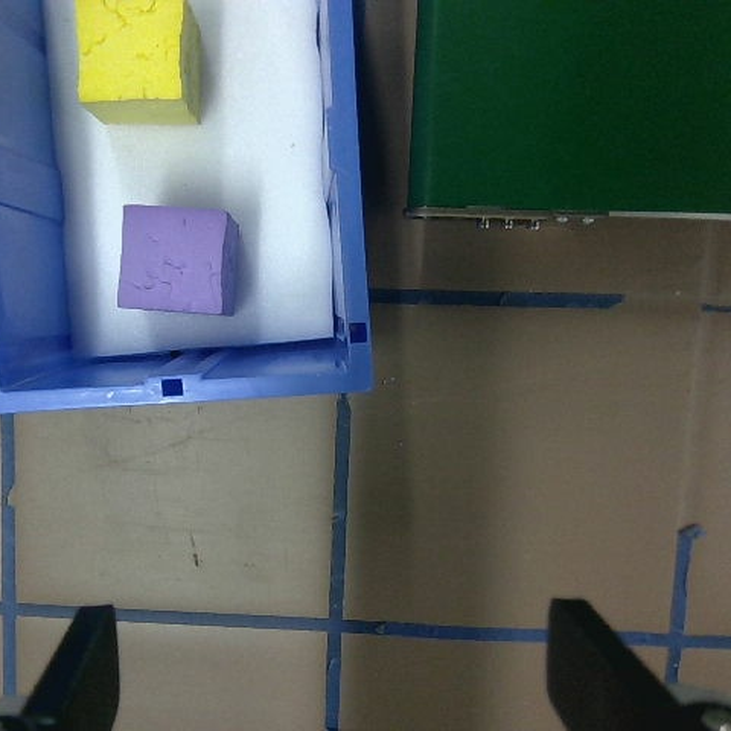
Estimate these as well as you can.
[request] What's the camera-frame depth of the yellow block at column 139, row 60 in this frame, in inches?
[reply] ~15.0in
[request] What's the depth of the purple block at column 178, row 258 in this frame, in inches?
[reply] ~15.4in
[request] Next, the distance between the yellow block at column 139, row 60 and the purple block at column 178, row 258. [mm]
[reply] ~108mm
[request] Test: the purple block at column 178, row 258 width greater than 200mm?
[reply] nope
